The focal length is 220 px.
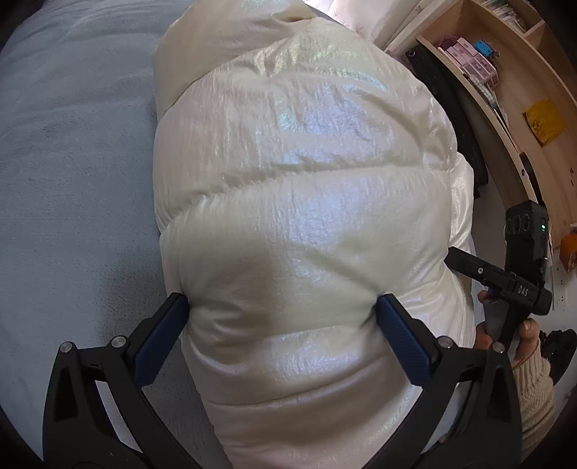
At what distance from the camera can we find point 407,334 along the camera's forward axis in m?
0.07

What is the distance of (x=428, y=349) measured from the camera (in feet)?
0.20
